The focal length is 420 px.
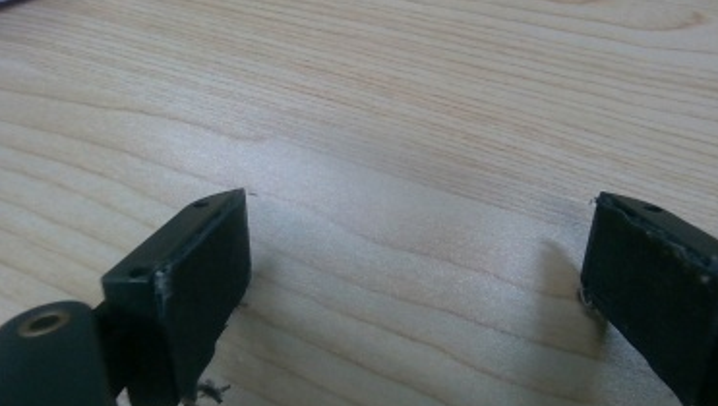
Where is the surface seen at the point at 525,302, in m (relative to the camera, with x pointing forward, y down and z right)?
(0.098, 0.023, 0.039)

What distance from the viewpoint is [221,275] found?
0.08 metres

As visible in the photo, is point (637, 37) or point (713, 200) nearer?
point (713, 200)

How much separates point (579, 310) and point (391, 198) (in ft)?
0.17

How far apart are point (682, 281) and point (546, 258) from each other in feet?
0.13

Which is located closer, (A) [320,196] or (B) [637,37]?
(A) [320,196]

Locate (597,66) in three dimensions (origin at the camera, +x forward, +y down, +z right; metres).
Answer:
(0.129, -0.043, 0.076)

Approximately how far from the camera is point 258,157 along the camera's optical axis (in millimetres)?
119

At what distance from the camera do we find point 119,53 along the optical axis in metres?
0.14

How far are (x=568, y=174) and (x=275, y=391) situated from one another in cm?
9.2

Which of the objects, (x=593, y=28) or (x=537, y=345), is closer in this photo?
(x=537, y=345)

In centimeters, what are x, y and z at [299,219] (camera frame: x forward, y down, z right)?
(11.0, 0.4, -1.5)

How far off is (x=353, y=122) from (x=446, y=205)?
0.121ft

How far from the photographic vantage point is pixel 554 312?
0.10 metres

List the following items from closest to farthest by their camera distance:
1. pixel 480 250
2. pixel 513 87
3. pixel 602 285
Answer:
pixel 602 285
pixel 480 250
pixel 513 87

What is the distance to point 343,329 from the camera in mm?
97

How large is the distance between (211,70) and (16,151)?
5.9 cm

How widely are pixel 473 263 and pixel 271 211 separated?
0.05 m

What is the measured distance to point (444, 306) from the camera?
0.322ft

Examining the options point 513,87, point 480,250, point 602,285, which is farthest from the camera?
point 513,87

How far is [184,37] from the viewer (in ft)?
0.46

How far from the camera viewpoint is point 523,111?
0.403ft

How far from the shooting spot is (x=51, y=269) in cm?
10.6
